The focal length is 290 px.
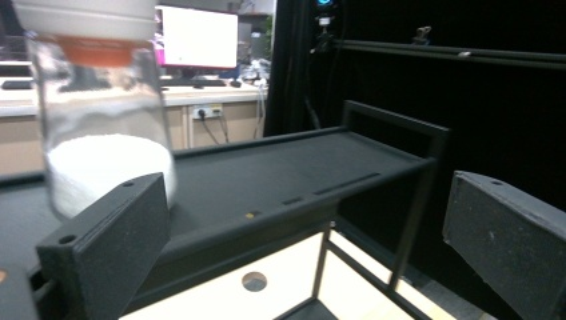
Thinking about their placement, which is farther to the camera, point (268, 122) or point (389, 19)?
point (268, 122)

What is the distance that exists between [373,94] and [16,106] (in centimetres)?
141.2

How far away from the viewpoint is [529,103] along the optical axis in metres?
0.846

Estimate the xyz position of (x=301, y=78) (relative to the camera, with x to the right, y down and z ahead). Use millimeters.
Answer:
(82, -374, 1316)

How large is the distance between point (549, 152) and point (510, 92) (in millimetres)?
204

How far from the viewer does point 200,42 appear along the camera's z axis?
181.5 cm

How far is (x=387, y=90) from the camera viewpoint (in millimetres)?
1186

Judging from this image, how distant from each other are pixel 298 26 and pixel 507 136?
0.861m

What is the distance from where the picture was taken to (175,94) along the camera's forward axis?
1.524 meters

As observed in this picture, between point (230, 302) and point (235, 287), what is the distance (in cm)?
3.3

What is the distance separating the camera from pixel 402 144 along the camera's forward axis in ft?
3.866

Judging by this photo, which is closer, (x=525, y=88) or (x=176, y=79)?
(x=525, y=88)

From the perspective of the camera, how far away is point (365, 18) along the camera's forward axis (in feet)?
3.973

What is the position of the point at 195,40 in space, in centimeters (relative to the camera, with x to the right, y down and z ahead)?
(-54.5, -74.8, 180.1)

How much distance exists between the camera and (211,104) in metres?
1.582

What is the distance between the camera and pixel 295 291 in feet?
1.730

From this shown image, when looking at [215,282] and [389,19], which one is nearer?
[215,282]
